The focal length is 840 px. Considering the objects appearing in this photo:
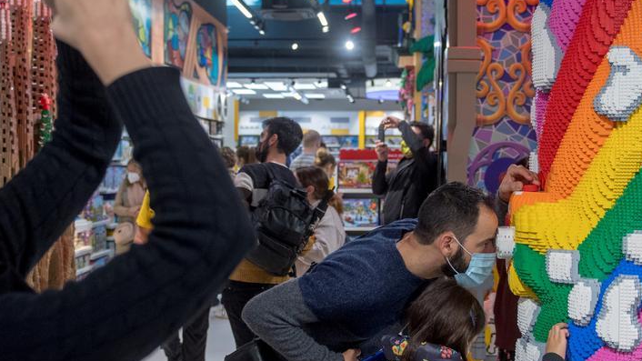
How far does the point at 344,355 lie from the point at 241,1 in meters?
11.2

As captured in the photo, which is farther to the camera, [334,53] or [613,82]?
[334,53]

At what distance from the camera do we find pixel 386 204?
613 centimetres

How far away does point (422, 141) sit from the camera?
5877 millimetres

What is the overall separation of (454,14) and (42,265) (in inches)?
86.9

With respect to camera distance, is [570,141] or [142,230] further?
[142,230]

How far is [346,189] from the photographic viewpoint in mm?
8779

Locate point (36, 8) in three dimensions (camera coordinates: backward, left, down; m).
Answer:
(-3.52, 1.18, -0.71)

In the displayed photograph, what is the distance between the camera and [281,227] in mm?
4061

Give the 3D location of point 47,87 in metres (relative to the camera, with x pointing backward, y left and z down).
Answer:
(-3.52, 1.14, -0.39)

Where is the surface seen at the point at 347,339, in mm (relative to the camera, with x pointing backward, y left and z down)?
(-2279, -74, 437)

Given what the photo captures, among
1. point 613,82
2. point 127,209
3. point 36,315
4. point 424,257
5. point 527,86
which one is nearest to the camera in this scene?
point 36,315

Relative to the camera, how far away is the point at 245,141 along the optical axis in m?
27.8

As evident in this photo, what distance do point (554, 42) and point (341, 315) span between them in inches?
34.2

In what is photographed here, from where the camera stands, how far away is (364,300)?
2188 mm

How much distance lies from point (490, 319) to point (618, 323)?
3172 mm

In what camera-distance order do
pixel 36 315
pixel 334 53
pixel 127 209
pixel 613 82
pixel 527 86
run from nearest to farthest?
pixel 36 315 → pixel 613 82 → pixel 527 86 → pixel 127 209 → pixel 334 53

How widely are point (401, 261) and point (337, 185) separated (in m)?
6.34

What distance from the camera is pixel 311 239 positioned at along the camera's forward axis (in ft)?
15.4

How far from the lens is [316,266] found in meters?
2.25

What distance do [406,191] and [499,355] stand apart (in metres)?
1.66

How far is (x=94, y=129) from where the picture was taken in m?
1.19

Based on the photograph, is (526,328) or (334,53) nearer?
(526,328)
